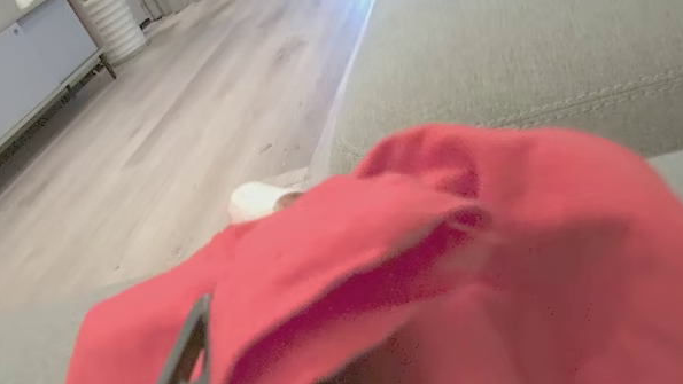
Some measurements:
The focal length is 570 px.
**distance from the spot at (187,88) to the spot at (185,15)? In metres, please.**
1.54

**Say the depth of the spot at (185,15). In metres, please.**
3.43

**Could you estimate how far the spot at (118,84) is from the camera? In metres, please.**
2.70

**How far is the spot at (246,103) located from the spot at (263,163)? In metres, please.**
0.44

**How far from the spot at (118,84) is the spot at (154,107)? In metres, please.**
0.75

